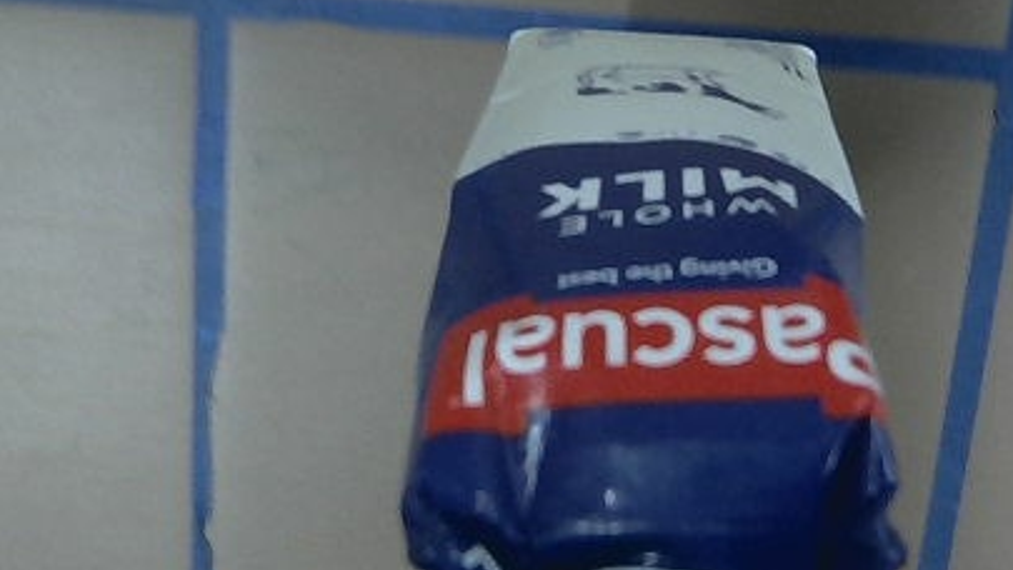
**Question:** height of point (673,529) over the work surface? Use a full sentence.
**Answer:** Relative to the work surface, the height of point (673,529) is 22 centimeters.

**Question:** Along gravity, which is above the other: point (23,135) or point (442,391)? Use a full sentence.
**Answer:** The one that's higher is point (442,391).

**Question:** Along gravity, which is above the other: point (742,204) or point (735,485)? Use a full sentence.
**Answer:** Of point (742,204) and point (735,485), point (735,485) is higher.

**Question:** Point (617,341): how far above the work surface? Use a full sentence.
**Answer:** Measured up from the work surface, point (617,341) is at 20 centimeters.

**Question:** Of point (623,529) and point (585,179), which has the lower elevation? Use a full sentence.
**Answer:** Of point (623,529) and point (585,179), point (585,179) is lower.

